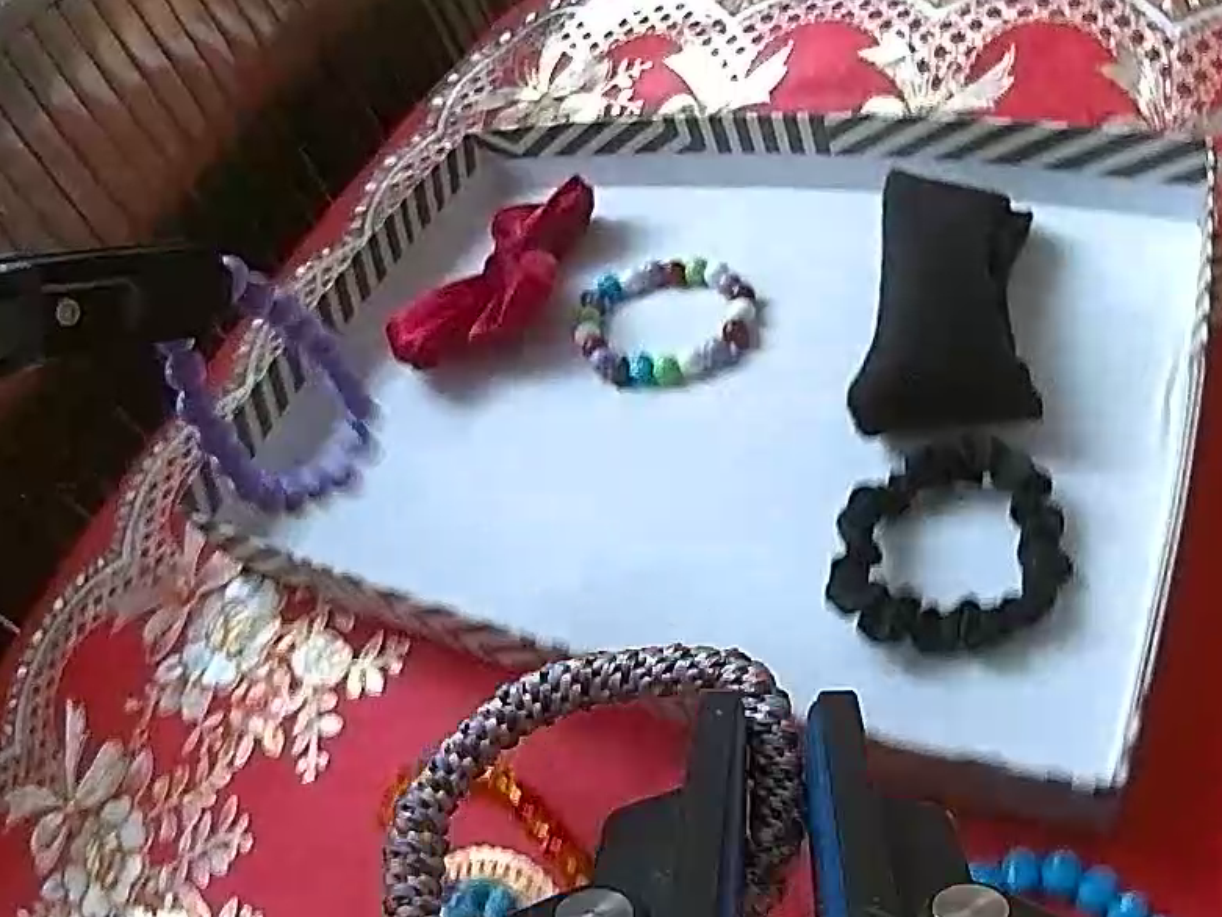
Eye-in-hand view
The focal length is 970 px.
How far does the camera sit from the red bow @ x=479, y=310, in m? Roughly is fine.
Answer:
0.36 meters
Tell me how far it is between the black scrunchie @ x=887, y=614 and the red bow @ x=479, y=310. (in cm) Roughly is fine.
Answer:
21 centimeters
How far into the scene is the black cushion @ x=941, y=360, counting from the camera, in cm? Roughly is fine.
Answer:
27 centimeters
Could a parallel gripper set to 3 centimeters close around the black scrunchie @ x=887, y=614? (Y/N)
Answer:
N
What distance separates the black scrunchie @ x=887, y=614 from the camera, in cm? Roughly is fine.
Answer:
24 centimeters
